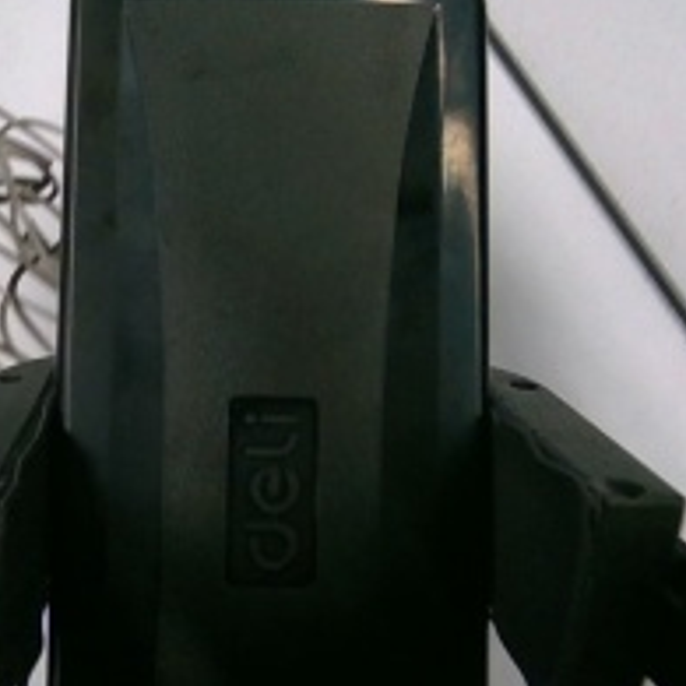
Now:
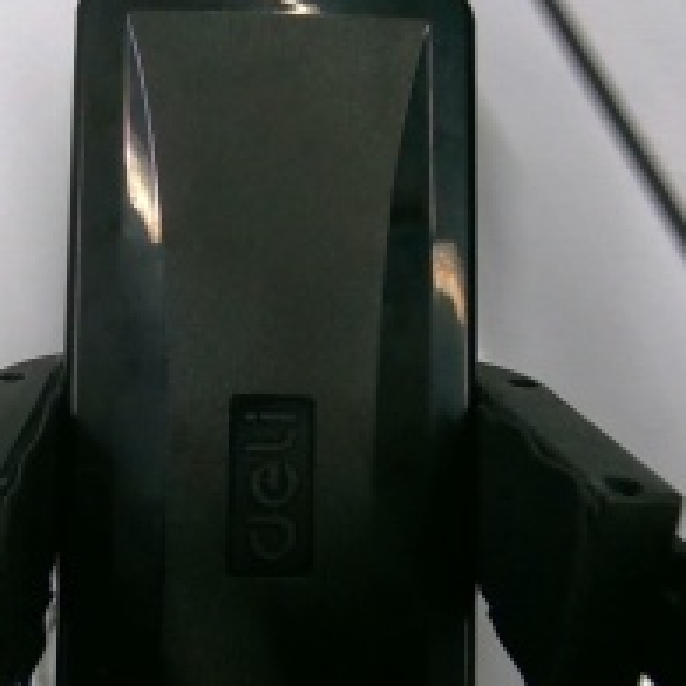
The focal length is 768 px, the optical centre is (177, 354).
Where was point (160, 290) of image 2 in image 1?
moved
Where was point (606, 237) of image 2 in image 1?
[588, 268]
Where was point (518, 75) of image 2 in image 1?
[514, 150]
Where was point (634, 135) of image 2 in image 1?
[607, 194]
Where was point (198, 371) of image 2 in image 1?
moved
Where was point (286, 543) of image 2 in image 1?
moved
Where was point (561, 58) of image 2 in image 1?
[546, 138]
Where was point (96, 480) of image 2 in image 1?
moved
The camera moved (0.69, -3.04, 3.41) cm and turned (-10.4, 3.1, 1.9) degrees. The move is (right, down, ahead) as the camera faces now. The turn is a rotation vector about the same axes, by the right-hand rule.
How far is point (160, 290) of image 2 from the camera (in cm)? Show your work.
Match in image 1: it moved, so can't triangulate
Depth by eye ≈ 8.0 cm
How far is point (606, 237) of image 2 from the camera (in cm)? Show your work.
Match in image 1: (588, 268)
Lens distortion: small
Without the rotation = (588, 268) rotated by (10.4, -3.1, -1.9) degrees = (545, 113)
Disparity in y = 113 - 237 = -124 px
Pixels from centre = 113 - 354 = -241 px
Depth = (focal length × move down - pixels from centre × move ahead) / disparity = (768 × (-3.04) - (-241) × 3.41) / (-124) = (-2334.72 - (-821.81)) / (-124) = -1512.91 / (-124) = 12.2 cm
